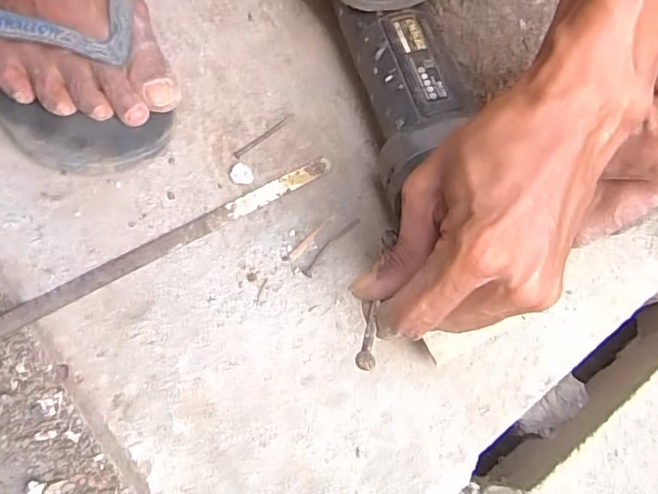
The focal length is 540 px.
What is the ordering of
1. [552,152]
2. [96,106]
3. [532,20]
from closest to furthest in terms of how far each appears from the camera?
[552,152] < [96,106] < [532,20]

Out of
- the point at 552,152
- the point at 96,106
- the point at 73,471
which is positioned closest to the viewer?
the point at 552,152

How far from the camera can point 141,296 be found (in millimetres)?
338

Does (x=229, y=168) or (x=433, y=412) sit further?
(x=229, y=168)

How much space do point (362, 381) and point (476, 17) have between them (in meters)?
0.28

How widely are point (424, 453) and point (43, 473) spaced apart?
0.722ft

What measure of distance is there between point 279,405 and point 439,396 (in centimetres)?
9.6

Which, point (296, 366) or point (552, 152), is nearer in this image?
point (552, 152)

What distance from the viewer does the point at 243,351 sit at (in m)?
0.33

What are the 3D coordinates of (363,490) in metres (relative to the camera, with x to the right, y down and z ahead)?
(0.020, 0.138, 0.310)

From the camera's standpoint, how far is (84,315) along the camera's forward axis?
0.33m

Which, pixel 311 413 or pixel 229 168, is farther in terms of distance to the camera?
pixel 229 168

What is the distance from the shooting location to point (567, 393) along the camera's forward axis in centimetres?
37.7

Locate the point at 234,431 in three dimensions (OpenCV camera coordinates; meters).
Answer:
(-0.055, 0.107, 0.316)

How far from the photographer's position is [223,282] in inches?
13.48

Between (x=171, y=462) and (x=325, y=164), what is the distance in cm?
20.7

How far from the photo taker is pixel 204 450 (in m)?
0.31

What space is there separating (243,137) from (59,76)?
122mm

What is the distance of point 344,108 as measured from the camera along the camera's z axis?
0.39 metres

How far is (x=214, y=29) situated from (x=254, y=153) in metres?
0.10

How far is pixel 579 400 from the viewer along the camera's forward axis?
1.231ft

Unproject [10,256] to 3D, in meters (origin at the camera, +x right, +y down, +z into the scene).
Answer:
(-0.200, 0.006, 0.342)

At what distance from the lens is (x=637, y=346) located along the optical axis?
1.397 feet
